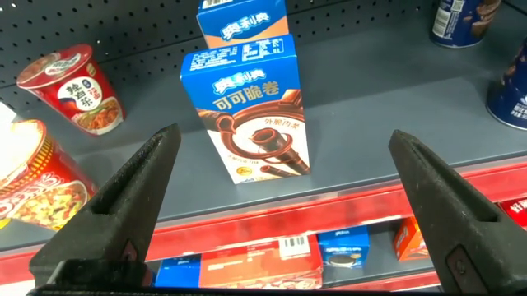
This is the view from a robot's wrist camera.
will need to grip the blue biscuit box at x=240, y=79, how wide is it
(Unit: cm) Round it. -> 8 cm.
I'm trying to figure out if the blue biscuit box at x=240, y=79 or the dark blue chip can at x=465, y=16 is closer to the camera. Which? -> The blue biscuit box.
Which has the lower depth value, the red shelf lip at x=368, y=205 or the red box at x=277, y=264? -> The red shelf lip.
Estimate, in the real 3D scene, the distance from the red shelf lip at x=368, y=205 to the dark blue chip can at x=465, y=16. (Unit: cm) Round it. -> 30 cm.
